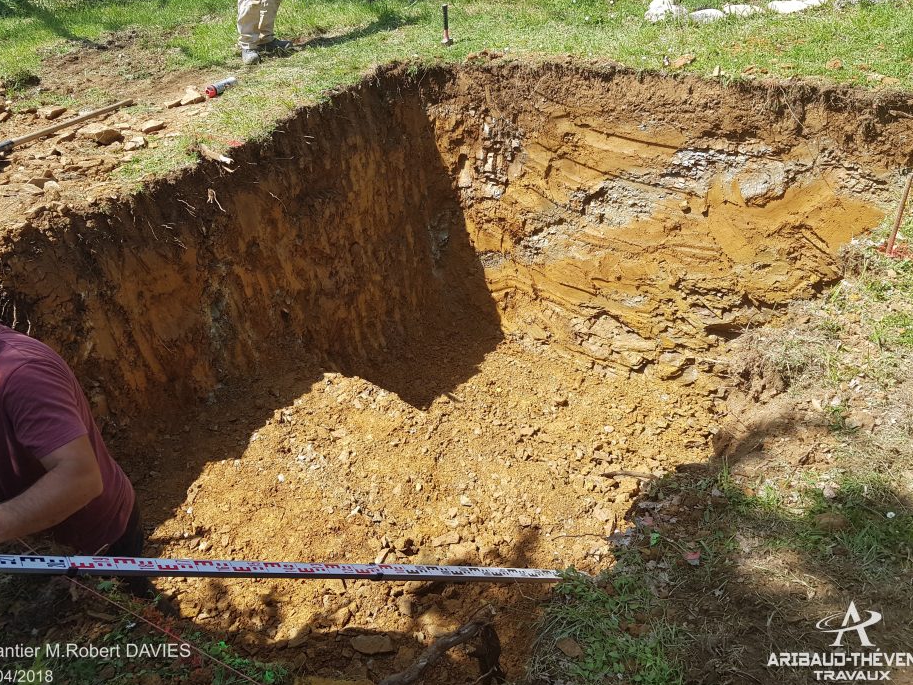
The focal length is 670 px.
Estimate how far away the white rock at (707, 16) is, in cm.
678.5
